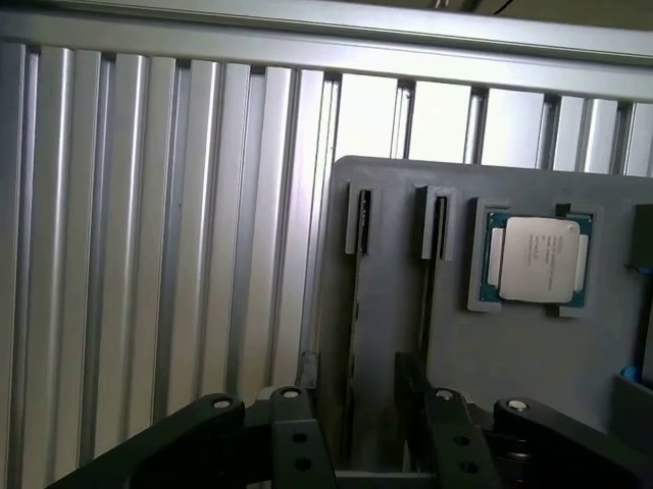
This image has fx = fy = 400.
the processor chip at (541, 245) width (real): 1.5 inches
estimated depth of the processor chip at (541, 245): 7.8 inches
